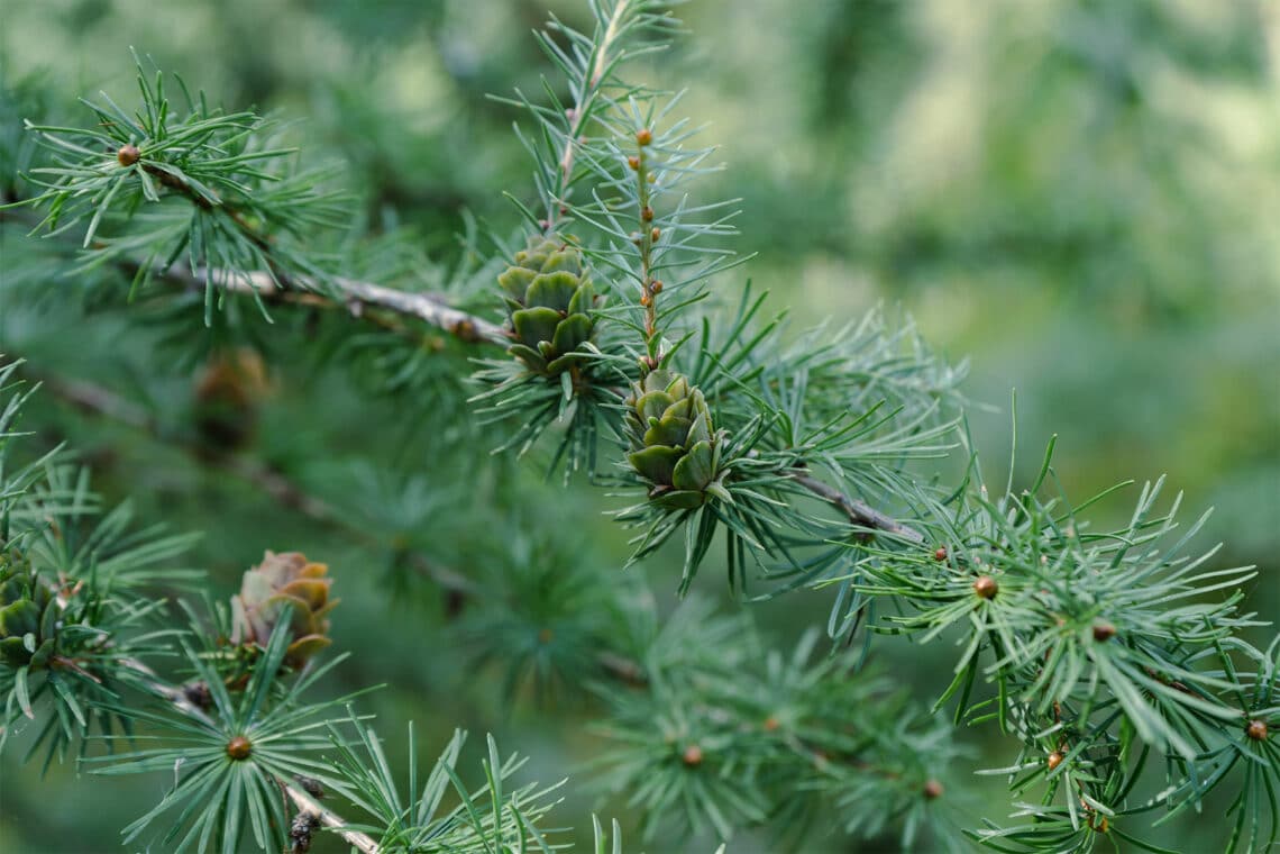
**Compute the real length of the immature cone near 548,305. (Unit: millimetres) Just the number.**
23

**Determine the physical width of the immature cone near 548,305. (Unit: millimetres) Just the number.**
14

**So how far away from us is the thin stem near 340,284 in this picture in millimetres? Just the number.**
256

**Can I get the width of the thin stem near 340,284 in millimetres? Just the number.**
3

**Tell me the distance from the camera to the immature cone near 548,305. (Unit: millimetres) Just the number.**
225

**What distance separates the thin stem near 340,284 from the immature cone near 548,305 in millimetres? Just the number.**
53

